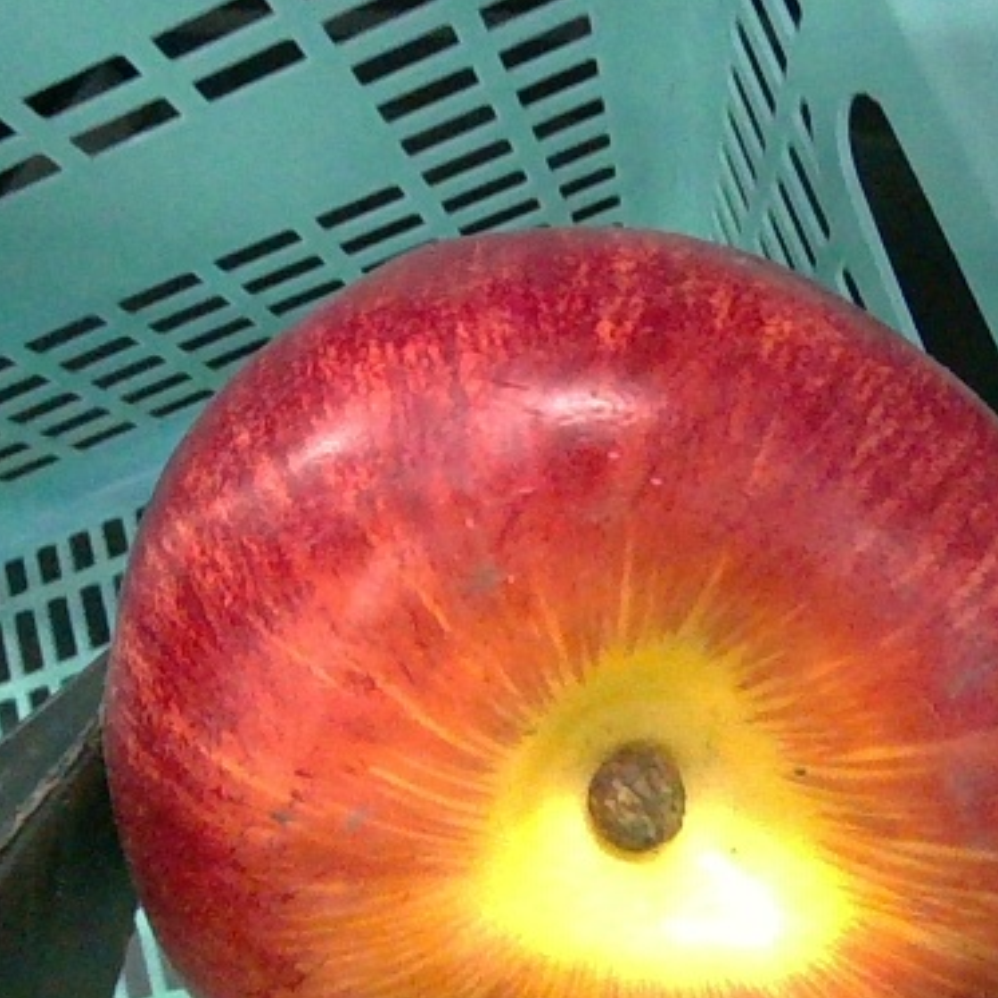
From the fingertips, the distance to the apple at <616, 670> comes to 0.034 meters.
